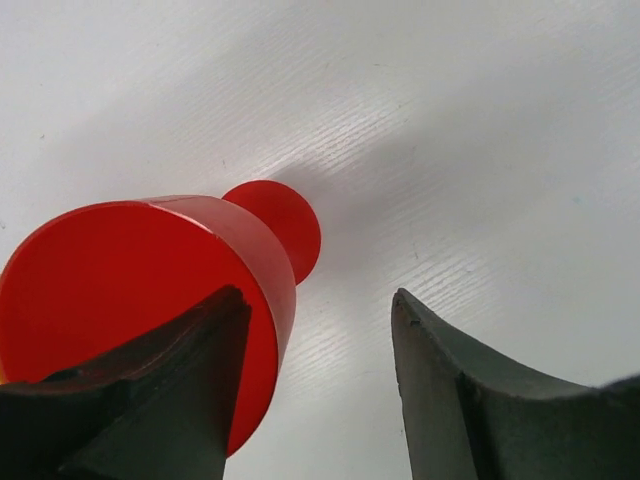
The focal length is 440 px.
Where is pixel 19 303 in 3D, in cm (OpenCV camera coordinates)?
(-8.6, 1.8, 12.5)

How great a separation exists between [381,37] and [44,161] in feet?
0.760

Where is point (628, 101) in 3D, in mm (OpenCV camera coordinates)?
(173, -78, 237)

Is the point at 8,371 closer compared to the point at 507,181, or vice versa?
the point at 8,371

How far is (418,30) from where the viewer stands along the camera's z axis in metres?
0.245

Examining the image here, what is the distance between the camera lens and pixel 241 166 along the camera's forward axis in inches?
10.80

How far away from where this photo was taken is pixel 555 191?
25.2 centimetres

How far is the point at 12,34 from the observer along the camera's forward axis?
0.277 metres

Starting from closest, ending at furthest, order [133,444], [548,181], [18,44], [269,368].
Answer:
1. [133,444]
2. [269,368]
3. [548,181]
4. [18,44]

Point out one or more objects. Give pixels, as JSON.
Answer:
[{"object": "red wine glass", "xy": [131, 285]}]

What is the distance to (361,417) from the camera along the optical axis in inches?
11.72

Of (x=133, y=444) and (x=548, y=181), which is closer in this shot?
(x=133, y=444)

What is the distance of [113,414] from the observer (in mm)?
63

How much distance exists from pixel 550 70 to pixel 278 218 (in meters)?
0.177

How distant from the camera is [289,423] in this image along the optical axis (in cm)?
30.6

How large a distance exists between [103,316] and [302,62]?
7.38 inches

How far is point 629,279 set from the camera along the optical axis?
0.256 meters

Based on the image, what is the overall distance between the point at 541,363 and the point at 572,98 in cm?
16.3
